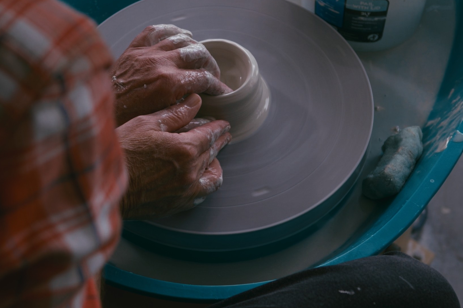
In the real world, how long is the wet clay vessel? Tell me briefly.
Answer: The longest visible dimension of the wet clay vessel is 0.104 metres.
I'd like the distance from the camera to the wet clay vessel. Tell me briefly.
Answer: The wet clay vessel has a depth from the camera of 0.742 metres.
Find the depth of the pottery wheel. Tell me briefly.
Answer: Measured from the camera, the pottery wheel is 0.790 metres away.
